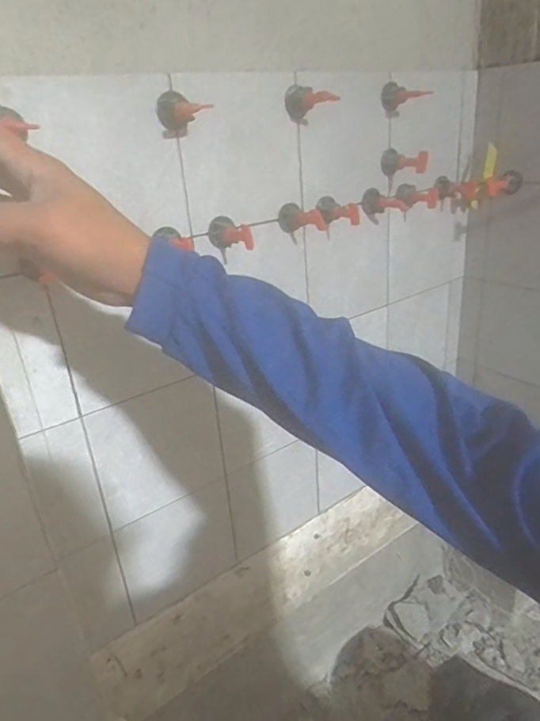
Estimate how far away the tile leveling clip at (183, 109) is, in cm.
45.4
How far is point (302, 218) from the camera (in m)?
0.552
